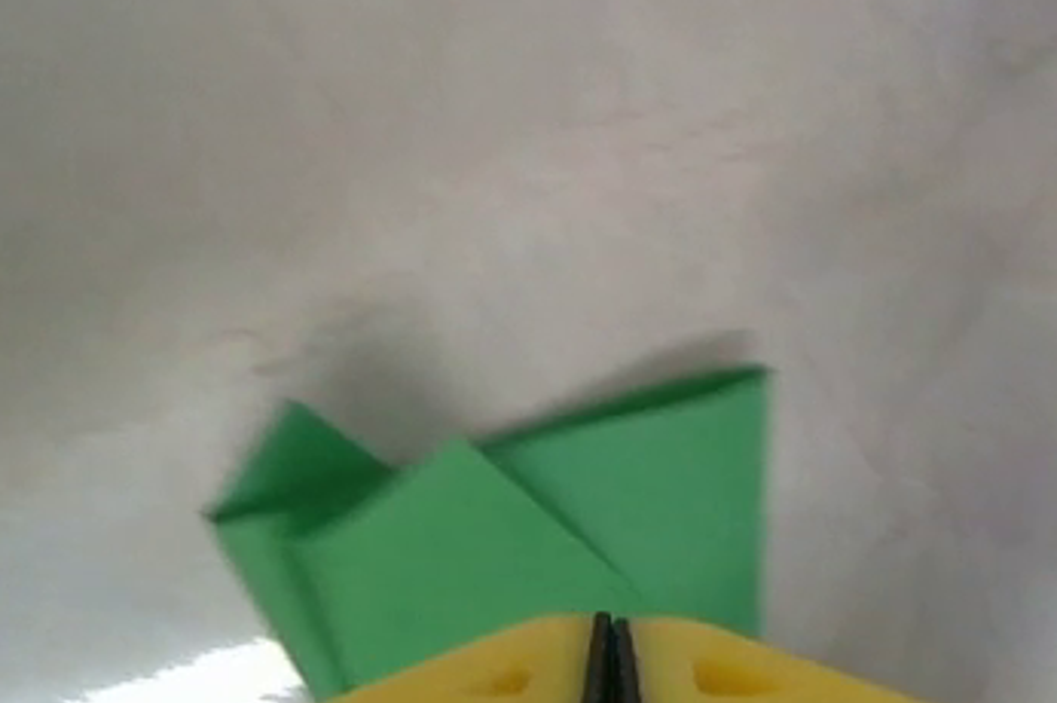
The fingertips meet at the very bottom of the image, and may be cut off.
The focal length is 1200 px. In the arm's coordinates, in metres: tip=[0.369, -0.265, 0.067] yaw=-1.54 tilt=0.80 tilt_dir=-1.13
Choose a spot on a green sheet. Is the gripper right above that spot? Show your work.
Green sheet: at (609, 508)
Where the gripper would land: (300, 503)
Gap right in the picture ≈ 0.044 m
Gap up in the picture ≈ -0.013 m
Picture right, in the arm's axes = (cos(yaw), sin(yaw)) = (cos(-1.54), sin(-1.54)) = (0.031, -1.000)
Picture up, in the arm's axes = (-sin(yaw), cos(yaw)) = (1.000, 0.031)
Move = gap right × picture right + gap up × picture up = 0.044 × (0.031, -1.000) + (-0.013) × (1.000, 0.031) = (-0.012, -0.044) m
New position = tip + move = (0.369, -0.265) + (-0.012, -0.044) = (0.357, -0.309) m
Length of the move = √((-0.012)² + (-0.044)²) = 0.046 m
Lined up (within 0.02 m)? 0.046 ≥ 0.02, so no
